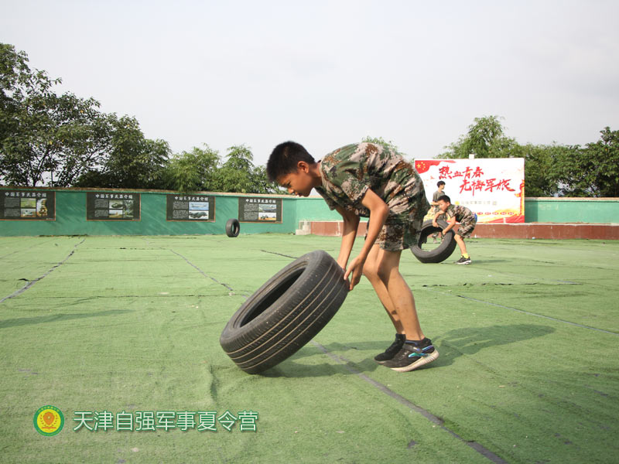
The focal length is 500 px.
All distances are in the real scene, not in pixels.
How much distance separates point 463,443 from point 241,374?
1.41 m

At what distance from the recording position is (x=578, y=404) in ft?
8.13

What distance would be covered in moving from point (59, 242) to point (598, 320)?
18.5m

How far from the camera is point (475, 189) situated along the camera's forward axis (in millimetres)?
25141

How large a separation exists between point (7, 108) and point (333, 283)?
85.1 ft

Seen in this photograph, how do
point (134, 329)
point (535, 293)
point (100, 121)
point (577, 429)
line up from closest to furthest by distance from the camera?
1. point (577, 429)
2. point (134, 329)
3. point (535, 293)
4. point (100, 121)

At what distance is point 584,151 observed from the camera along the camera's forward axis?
30.8m

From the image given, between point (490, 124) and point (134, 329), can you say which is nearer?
point (134, 329)

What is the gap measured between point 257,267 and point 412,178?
6.62m

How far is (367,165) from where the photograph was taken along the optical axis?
302cm

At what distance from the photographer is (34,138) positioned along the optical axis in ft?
76.3

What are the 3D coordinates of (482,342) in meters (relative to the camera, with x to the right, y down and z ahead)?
(1.30, 0.83, 3.76)

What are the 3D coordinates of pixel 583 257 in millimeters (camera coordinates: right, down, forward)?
(6696, 633, 12188)

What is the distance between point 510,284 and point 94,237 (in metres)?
21.3

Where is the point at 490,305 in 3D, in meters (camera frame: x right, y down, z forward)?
(1.92, 0.78, 5.28)

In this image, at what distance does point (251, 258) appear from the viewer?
11.5 meters

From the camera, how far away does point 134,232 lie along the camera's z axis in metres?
25.5

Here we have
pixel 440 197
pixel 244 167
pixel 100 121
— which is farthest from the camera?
pixel 244 167

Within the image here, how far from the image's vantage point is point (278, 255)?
12.7 metres

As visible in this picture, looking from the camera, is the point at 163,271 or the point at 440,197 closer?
the point at 163,271

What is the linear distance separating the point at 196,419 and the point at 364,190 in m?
1.50

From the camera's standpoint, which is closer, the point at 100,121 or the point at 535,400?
the point at 535,400

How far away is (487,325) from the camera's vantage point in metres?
4.32
